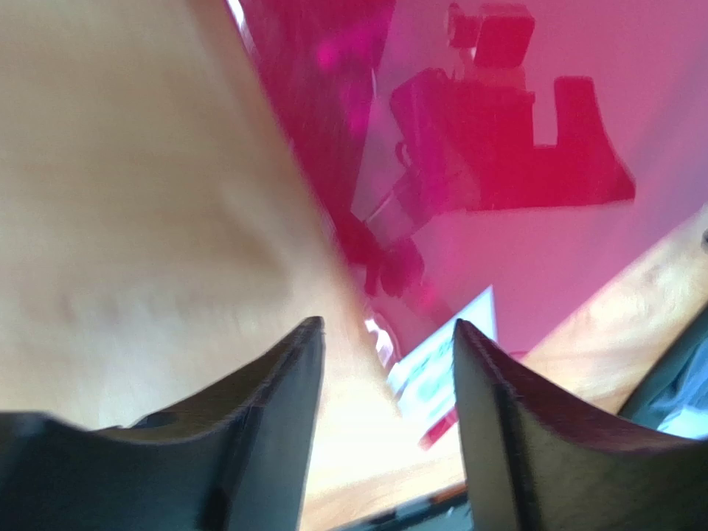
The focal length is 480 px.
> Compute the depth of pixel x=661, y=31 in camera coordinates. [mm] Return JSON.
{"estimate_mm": 178}
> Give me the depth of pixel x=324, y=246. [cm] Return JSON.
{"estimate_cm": 15.6}
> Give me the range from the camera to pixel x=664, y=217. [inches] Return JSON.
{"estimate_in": 11.0}
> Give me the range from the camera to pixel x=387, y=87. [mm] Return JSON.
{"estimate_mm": 133}
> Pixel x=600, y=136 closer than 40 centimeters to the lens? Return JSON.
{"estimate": true}
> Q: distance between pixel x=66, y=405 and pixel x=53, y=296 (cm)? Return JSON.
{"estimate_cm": 3.9}
